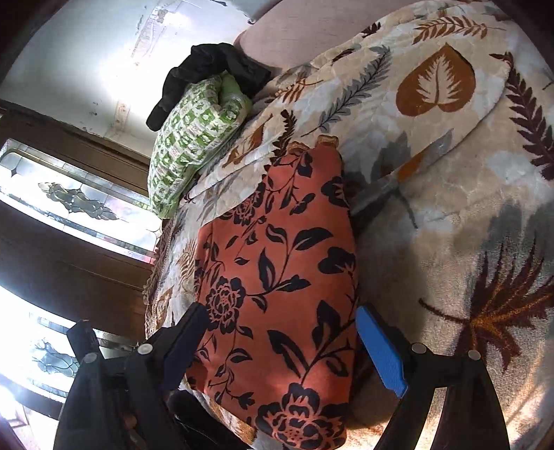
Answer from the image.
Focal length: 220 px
<question>the depth at the spot at pixel 291,363? I need it in centimetres.</question>
<answer>Roughly 12.9 centimeters.</answer>
<question>What's the depth to the spot at pixel 425,90? I need it in centimetres.</question>
<answer>Roughly 17.6 centimeters.</answer>
<question>If you measured from the camera, would the spot at pixel 213,286 or the spot at pixel 185,283 be closer?</question>
<answer>The spot at pixel 213,286.</answer>
<question>Please report the distance between the lens and the spot at pixel 391,86. I need it in centimetres.</question>
<answer>Roughly 21.7 centimeters.</answer>
<question>Tell me how far into the scene the spot at pixel 182,80 sits, measured from the camera. I need it in centimetres.</question>
<answer>Roughly 51.6 centimeters.</answer>
<question>Is the separation between the spot at pixel 278,368 and the camera under 20 centimeters?</question>
<answer>Yes.</answer>
